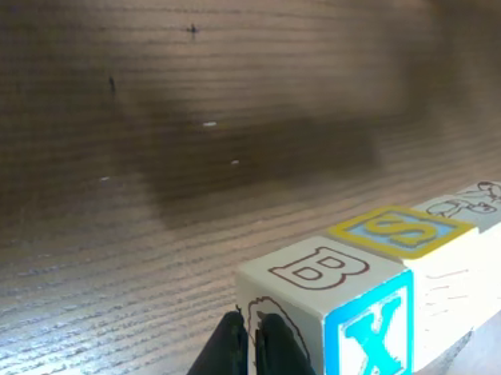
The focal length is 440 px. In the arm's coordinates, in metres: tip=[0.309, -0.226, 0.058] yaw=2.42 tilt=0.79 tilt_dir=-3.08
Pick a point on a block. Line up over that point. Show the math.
Block: pixel (338, 290)
Where the gripper would land: (139, 289)
Error right in the picture ≈ 0.011 m
Error up in the picture ≈ 0.011 m
Picture right, in the arm's axes = (cos(yaw), sin(yaw)) = (cos(2.42), sin(2.42)) = (-0.751, 0.661)
Picture up, in the arm's axes = (-sin(yaw), cos(yaw)) = (-0.661, -0.751)
Move = error right · picture right + error up · picture up = 0.011 · (-0.751, 0.661) + 0.011 · (-0.661, -0.751) = (-0.016, -0.001) m
Target = tip + move = (0.309, -0.226) + (-0.016, -0.001) = (0.293, -0.227) m
Length of the move = √((-0.016)² + (-0.001)²) = 0.016 m
Lined up before the move (within 0.02 m)? 0.016 < 0.02, so yes
